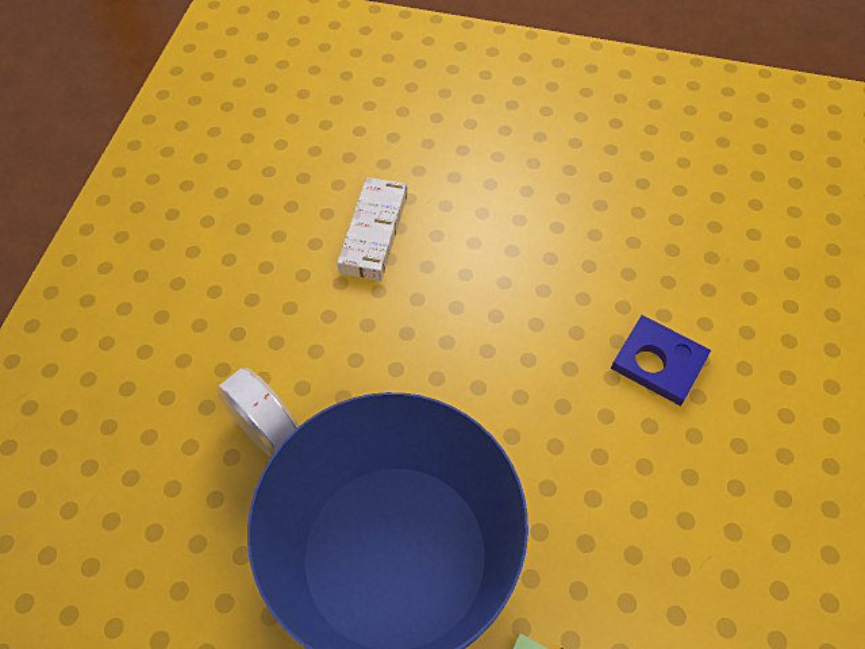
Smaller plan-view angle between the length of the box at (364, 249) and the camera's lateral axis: 77°
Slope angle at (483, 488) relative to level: 70°
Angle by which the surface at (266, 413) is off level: 32°
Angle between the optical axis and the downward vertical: 30°
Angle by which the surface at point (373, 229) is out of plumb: 90°
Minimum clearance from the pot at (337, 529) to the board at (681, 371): 18.6 centimeters
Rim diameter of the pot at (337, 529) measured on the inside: 21.4 centimeters
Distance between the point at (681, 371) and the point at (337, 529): 36.7 centimeters
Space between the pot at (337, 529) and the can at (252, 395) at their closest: 3.2 centimeters
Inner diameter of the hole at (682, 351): 1.7 centimeters
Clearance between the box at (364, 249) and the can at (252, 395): 16.0 centimeters
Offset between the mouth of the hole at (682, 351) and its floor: 0.4 centimeters
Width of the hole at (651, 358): 3.1 centimeters
